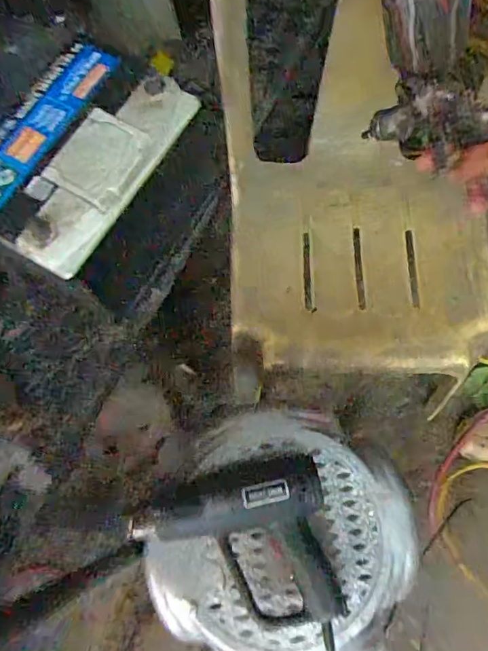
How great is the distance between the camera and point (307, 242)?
31.36 inches

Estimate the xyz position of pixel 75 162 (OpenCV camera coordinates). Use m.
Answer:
(-0.181, -0.176, 0.589)

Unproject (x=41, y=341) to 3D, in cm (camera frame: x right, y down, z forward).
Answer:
(-28.2, 2.3, 74.9)

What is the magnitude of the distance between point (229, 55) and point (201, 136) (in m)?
0.115

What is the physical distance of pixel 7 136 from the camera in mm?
606

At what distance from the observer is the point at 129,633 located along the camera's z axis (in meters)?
1.019

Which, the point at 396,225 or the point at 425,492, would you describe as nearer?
the point at 396,225

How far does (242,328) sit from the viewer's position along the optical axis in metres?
0.752

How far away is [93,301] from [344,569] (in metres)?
0.497

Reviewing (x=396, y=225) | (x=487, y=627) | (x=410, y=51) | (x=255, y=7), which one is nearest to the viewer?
(x=410, y=51)

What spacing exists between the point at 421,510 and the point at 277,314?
1.792 ft

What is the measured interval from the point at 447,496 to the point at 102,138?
2.911 ft

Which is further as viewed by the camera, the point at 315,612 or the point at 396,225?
the point at 396,225

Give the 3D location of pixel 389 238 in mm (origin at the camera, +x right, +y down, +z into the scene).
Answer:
(228, -135, 805)

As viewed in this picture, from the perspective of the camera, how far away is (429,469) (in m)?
1.019

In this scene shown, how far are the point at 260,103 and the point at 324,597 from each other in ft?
2.296

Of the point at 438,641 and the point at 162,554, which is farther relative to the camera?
the point at 438,641

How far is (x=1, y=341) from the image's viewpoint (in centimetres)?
72.5

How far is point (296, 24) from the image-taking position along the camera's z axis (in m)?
0.710

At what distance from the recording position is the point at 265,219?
789 mm

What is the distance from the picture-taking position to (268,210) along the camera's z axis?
0.791 m

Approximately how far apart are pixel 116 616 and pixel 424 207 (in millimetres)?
963

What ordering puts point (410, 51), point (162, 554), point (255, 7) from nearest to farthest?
point (410, 51) → point (162, 554) → point (255, 7)
